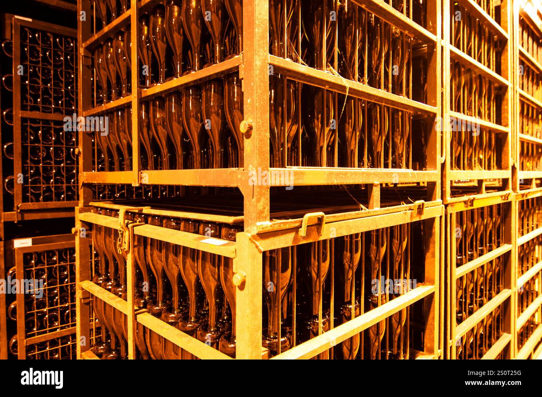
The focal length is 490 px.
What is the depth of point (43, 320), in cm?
292.9
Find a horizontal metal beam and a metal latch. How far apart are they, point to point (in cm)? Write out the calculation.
Horizontal metal beam: at (342, 228), depth ≈ 178.3 cm
Metal latch: at (126, 229), depth ≈ 199.7 cm
Difference across the image ≈ 85.1 cm
Depth difference = 199.7 - 178.3 = 21.4 cm
Distance = sqrt(difference across the image^2 + depth difference^2) = sqrt(85.1^2 + 21.4^2) = 87.7 cm
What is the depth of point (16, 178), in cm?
281.1
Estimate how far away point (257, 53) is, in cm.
146.2
